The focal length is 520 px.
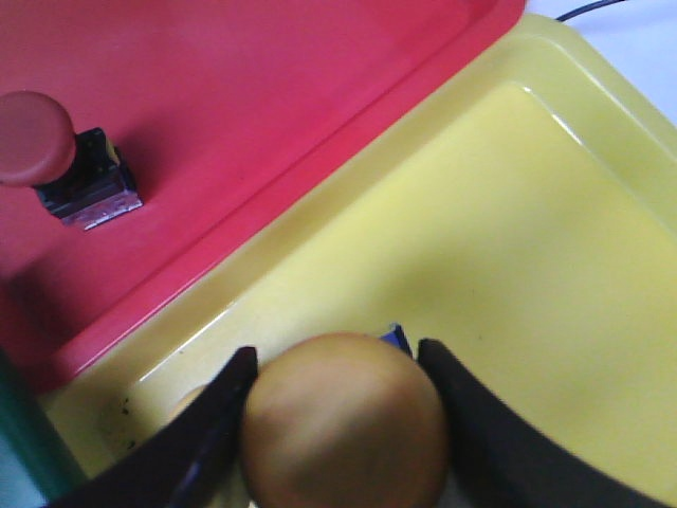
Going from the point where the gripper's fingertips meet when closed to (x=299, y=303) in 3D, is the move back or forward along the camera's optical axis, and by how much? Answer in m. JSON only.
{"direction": "forward", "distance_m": 0.133}

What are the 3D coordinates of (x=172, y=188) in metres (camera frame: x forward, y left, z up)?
(0.268, 0.087, 0.028)

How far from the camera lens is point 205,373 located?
24.3cm

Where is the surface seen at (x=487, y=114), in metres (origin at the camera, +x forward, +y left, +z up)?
(0.275, -0.077, 0.068)

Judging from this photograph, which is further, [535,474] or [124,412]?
[124,412]

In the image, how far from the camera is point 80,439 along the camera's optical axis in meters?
0.206

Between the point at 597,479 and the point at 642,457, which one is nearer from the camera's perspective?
the point at 597,479

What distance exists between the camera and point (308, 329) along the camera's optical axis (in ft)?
0.812

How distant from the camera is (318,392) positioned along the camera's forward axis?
87 mm

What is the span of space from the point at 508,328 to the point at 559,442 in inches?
2.14

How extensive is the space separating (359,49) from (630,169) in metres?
0.154

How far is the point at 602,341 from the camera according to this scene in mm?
248

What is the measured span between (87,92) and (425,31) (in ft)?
0.614

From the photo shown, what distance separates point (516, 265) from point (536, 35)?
0.111m

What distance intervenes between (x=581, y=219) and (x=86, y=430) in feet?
0.806

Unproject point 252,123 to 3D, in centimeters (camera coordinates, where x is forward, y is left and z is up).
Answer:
(27.7, 4.8, 6.4)

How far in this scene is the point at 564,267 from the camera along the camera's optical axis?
0.848 ft

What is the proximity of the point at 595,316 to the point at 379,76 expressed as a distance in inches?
6.49

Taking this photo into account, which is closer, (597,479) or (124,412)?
(597,479)

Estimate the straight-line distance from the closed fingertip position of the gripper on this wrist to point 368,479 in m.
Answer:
0.037

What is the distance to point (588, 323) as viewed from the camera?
0.250 m

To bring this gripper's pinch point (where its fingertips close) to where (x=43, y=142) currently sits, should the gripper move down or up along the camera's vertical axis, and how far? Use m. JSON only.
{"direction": "up", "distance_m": 0.069}

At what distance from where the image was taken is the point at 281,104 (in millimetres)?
279

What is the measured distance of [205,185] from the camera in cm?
26.9

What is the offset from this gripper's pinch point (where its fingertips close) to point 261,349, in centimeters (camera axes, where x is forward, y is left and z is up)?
(12.9, 3.9, -1.9)
